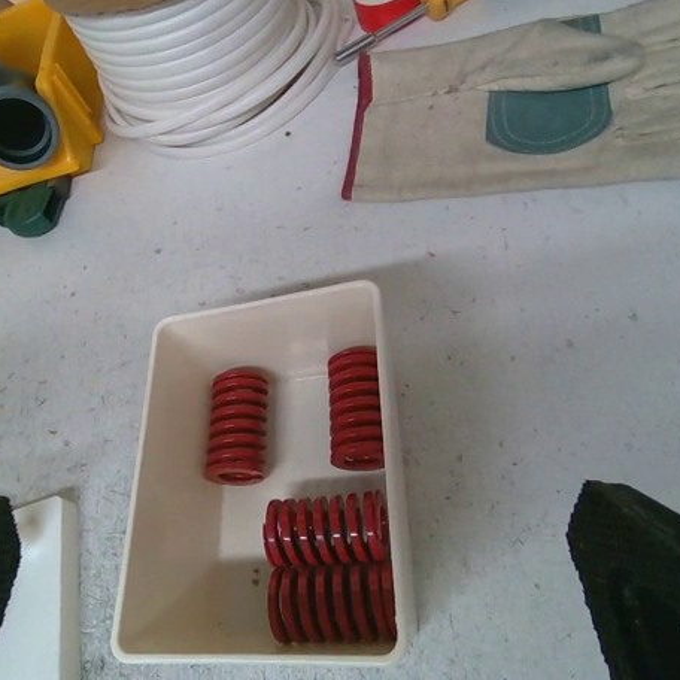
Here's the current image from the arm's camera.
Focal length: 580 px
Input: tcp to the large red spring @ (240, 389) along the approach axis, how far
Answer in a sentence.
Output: Ignoring sideways offset, the large red spring @ (240, 389) is ahead of the fingertips along the tool axis by 7.0 in.
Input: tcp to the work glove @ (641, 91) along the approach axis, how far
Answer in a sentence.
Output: Ignoring sideways offset, the work glove @ (641, 91) is ahead of the fingertips along the tool axis by 10.9 in.
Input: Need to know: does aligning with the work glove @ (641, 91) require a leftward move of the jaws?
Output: No.
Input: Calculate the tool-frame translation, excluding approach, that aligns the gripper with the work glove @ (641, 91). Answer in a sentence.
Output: The alignment correction needed for the work glove @ (641, 91) in the gripper's own frame is 7.8 in right and 1.6 in up.
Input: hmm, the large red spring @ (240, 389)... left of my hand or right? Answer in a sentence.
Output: With the gripper as reference, the large red spring @ (240, 389) sits to the left.
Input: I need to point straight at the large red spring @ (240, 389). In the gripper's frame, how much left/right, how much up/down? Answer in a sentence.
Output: Aligning the claw with the large red spring @ (240, 389) in the gripper's own frame takes 0.9 in left and 3.6 in down.
